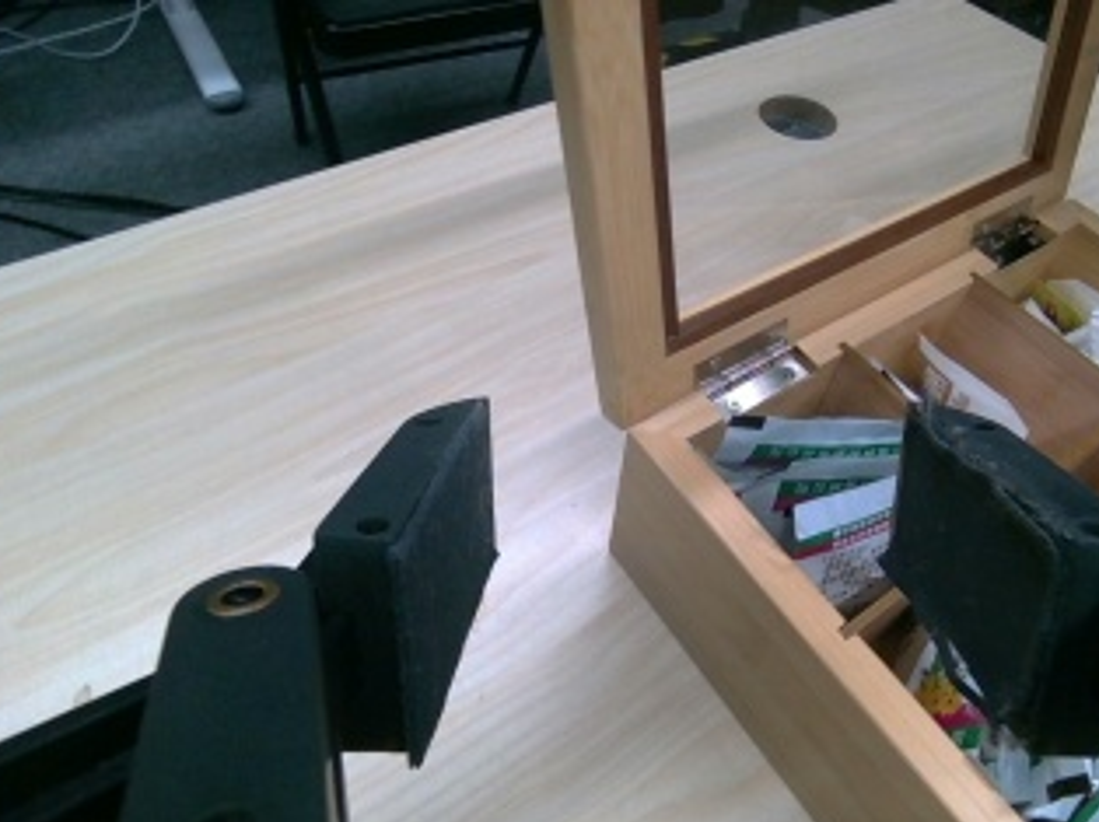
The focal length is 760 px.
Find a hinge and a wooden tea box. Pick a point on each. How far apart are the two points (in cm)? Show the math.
Hinge: pixel (743, 376), depth ≈ 23.6 cm
Wooden tea box: pixel (722, 180), depth ≈ 21.6 cm
Offset across the image ≈ 5.5 cm
Depth offset = 23.6 - 21.6 = 2.0 cm
Straight-line distance = √(offset across the image² + depth offset²) = √(5.5² + 2.0²) = 5.9 cm
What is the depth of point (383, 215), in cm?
37.9
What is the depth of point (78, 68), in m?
1.506
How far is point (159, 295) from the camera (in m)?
0.333
